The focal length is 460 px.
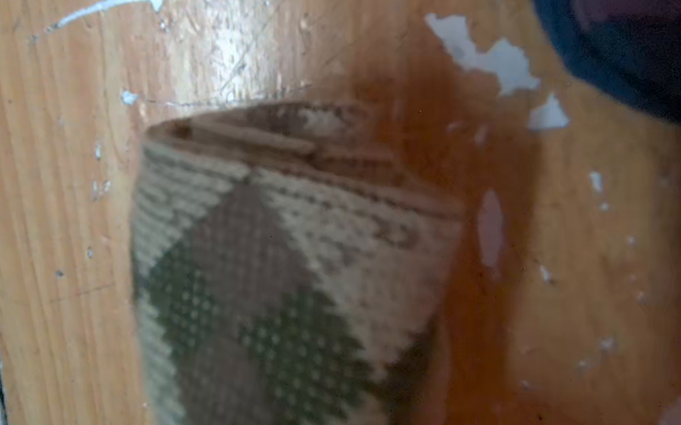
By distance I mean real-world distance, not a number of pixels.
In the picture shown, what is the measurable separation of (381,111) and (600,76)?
0.037 meters

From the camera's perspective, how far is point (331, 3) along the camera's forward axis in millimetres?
89

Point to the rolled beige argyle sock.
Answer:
[264, 293]

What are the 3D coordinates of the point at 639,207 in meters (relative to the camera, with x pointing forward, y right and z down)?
(0.093, 0.053, -0.002)

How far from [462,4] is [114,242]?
0.098m

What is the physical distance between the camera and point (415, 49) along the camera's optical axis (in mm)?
90

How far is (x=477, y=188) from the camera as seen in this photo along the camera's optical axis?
0.096m

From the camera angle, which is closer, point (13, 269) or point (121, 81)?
point (121, 81)

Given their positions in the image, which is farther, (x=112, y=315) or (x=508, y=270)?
(x=112, y=315)

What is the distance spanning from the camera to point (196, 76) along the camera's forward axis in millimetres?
98

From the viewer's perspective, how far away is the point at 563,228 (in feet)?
0.315

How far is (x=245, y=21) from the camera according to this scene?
92mm

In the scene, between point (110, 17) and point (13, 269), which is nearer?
point (110, 17)

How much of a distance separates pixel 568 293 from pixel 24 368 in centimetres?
14.4

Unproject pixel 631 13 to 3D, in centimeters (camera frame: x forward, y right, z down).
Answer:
(7.2, 4.3, -2.9)

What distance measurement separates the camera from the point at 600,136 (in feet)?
0.296

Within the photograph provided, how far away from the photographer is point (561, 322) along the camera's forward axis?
102mm
